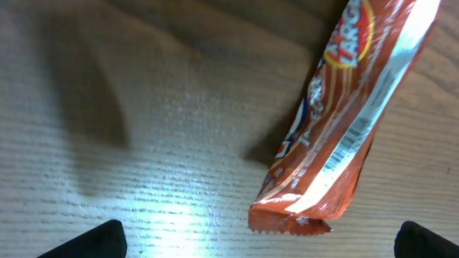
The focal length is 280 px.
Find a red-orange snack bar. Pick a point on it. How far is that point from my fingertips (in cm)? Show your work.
Where the fingertips would meet: at (256, 236), depth ≈ 9.5 cm
Red-orange snack bar: at (380, 35), depth ≈ 11.3 cm
Forward = object depth − fingertip depth = 11.3 − 9.5 = 1.8 cm
Right of the fingertips ≈ 5.0 cm
Down from the fingertips ≈ -7.6 cm
Straight-line distance = √(forward² + right² + down²) = √(1.8² + 5.0² + (-7.6)²) = 9.3 cm
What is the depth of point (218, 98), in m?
0.126
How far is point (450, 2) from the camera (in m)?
0.149
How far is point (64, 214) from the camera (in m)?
0.120
